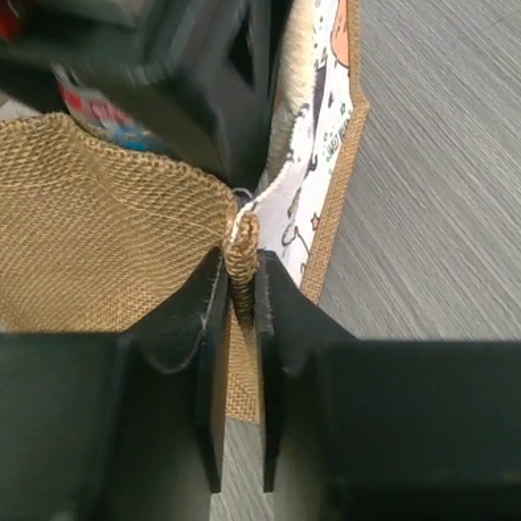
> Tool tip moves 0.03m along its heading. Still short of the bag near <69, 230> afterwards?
No
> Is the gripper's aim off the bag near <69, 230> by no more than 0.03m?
No
